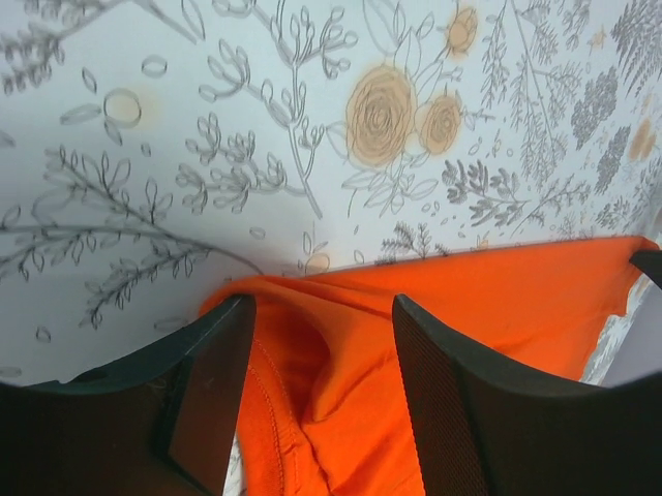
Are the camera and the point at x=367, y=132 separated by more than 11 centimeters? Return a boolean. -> True
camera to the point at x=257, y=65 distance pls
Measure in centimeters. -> About 12.2 centimeters
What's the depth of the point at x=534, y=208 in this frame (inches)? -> About 11.3 inches
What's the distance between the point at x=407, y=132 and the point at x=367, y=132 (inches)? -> About 0.9 inches
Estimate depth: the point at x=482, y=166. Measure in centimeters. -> About 22.3 centimeters
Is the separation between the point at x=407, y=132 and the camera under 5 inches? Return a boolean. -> False
